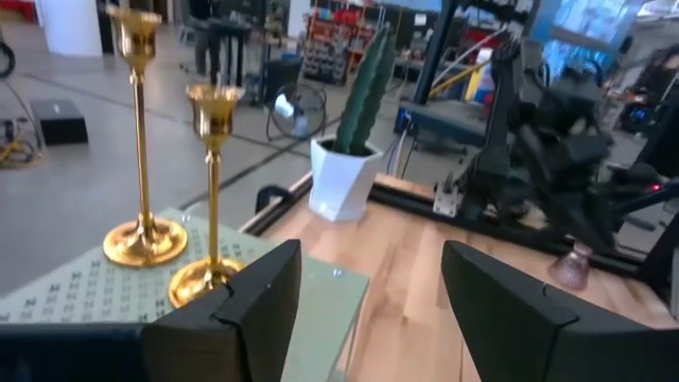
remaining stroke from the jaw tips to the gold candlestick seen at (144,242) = 16.7 cm
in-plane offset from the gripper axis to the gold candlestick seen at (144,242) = left: 18.3 cm, down: 8.5 cm
